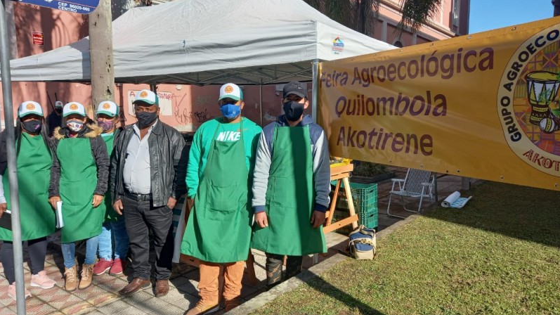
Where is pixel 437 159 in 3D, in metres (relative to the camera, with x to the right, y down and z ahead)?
(1.22, 0.02, 3.06)

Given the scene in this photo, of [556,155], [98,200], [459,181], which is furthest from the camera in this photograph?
[459,181]

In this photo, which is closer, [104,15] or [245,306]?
[245,306]

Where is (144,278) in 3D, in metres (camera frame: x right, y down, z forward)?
(-1.24, 1.11, 3.62)

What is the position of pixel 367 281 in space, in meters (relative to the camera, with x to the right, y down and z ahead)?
(0.74, 1.06, 3.37)

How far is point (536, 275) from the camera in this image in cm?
349

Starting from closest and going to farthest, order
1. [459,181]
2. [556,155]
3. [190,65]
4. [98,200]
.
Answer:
1. [556,155]
2. [98,200]
3. [190,65]
4. [459,181]

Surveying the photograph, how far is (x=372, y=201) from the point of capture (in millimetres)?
5005

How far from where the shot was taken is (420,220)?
5.29 meters

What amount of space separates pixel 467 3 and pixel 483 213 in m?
26.4

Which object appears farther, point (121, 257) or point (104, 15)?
point (104, 15)

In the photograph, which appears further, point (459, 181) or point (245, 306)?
point (459, 181)

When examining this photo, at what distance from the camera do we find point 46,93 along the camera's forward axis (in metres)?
10.3

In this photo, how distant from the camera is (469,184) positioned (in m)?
7.38

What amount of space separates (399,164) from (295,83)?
1.09m

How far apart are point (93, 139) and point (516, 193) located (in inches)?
269

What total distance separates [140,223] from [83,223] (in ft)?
1.85

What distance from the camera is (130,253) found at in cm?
447

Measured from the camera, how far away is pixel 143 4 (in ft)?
34.9

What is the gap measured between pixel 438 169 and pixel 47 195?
10.9 feet

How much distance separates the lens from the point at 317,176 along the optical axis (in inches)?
122

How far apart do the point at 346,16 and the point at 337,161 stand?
786 cm

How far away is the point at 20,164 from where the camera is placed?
132 inches
